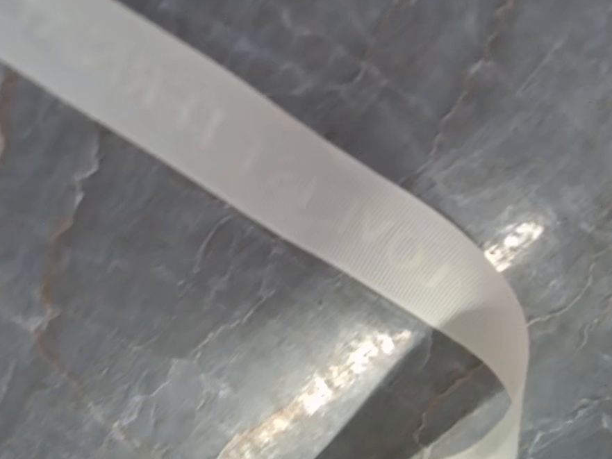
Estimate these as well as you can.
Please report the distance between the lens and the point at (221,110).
Looks like 11.3 centimetres.

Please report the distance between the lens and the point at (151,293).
Looks like 12.8 centimetres.

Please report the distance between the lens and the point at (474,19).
Looks like 10.2 centimetres.

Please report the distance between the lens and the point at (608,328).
Looks like 11.7 centimetres.

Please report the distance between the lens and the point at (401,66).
Looks like 10.6 centimetres.

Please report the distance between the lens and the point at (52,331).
Looks like 13.4 centimetres.

